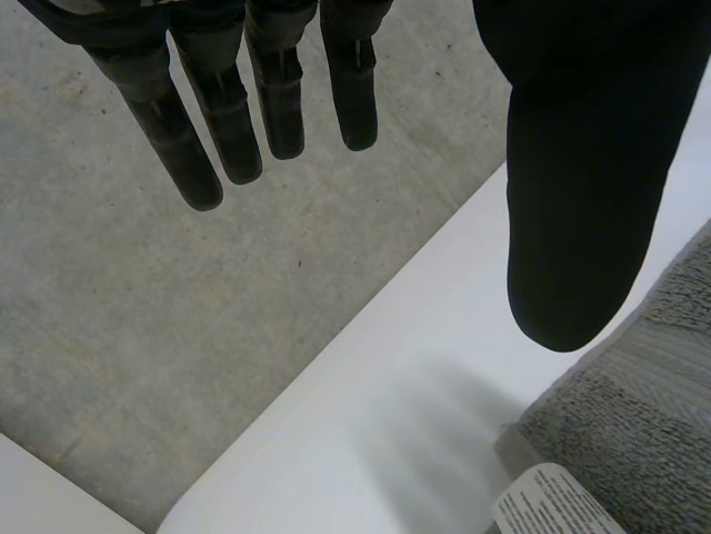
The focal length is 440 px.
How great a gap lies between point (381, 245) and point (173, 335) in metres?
0.281

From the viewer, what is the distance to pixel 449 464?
0.267 m

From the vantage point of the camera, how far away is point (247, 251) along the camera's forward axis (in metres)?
0.534

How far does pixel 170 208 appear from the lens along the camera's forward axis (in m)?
0.506

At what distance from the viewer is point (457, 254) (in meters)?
0.499

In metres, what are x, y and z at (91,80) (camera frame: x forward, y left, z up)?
(0.472, 0.289, 0.208)

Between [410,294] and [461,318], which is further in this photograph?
[410,294]

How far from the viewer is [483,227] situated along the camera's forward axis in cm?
50.2

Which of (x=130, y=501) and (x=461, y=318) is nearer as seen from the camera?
(x=461, y=318)

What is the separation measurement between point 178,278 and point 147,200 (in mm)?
96

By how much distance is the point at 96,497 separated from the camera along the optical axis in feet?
1.672

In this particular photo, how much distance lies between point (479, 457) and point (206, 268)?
1.264 ft

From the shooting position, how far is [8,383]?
1.570 feet

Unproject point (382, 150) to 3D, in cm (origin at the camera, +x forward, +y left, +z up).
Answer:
(56.9, -3.4, 15.6)

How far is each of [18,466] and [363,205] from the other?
477mm

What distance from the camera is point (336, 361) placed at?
508 millimetres

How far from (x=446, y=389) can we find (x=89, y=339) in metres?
0.410

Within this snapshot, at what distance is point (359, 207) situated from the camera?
567 millimetres

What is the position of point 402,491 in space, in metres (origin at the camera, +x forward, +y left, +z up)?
(0.277, -0.029, -0.141)

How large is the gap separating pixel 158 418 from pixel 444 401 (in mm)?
376

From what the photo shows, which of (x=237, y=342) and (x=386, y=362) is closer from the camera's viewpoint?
(x=386, y=362)
